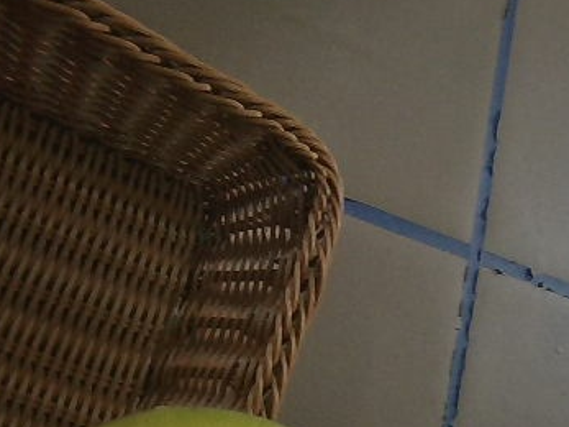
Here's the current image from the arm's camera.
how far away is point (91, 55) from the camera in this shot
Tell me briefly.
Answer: 32.1 centimetres from the camera.
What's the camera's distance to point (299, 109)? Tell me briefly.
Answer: Around 42.3 centimetres.
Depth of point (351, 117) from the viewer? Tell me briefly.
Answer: The camera is 43.8 centimetres from point (351, 117).
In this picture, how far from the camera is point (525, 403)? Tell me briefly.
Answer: I'd estimate 46.6 centimetres.
